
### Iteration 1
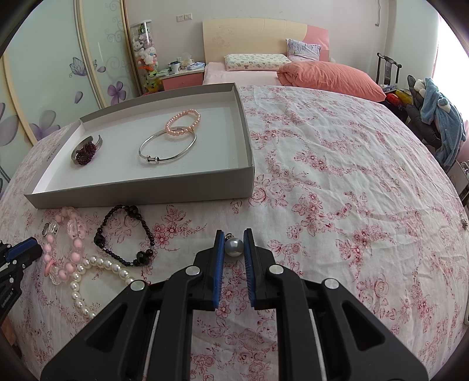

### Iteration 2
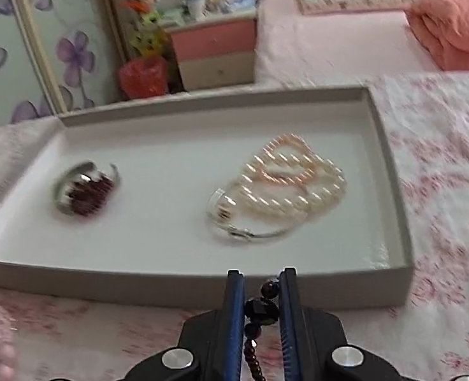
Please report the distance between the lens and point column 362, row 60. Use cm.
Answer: 118.8
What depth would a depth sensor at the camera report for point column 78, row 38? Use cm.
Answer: 177.6
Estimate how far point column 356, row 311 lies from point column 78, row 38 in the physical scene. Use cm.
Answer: 198.1
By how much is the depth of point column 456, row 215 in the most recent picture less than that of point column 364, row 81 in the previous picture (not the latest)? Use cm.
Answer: 55.3
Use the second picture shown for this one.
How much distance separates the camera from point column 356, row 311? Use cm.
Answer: 20.0
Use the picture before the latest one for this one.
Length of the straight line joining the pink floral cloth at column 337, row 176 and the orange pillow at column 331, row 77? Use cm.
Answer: 103.5
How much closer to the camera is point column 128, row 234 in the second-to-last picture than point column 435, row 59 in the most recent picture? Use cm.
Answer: 96.3
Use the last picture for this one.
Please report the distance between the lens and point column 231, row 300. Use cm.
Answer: 10.5
